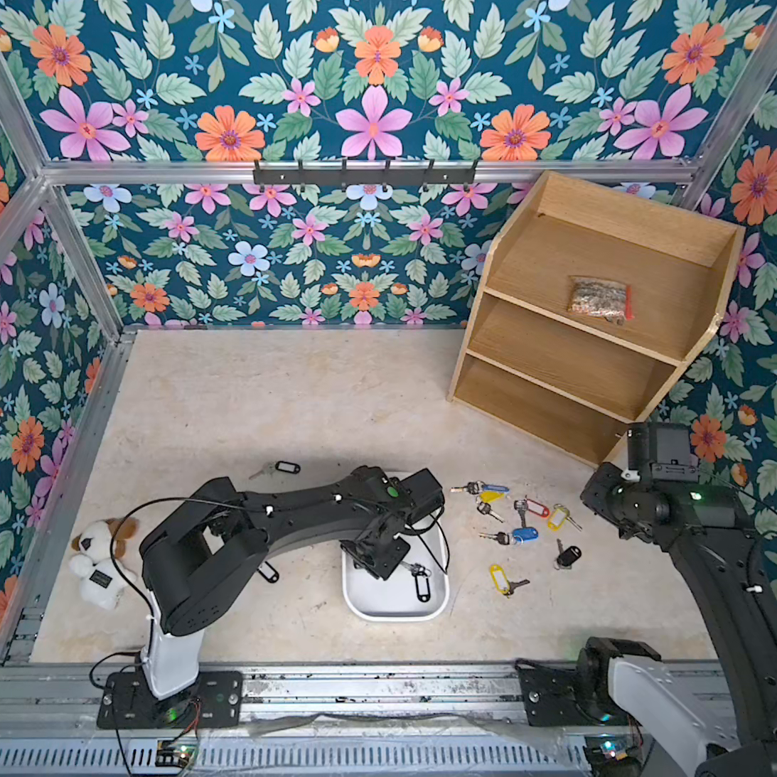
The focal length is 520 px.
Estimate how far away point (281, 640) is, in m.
0.811
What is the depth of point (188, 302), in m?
1.215
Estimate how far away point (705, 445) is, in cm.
96.9
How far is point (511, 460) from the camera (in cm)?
101.2
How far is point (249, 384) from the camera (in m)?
1.134
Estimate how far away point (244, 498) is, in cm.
51.4
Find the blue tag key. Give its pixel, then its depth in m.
(529, 533), 0.912 m
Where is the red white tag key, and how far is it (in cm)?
(524, 505), 94.4 cm
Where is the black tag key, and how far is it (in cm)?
(286, 467), 99.4 cm
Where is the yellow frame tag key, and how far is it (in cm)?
(506, 586), 85.1 cm
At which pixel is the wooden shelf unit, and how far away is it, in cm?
(593, 296), 79.9 cm
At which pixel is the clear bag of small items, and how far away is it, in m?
(613, 301), 0.787 m
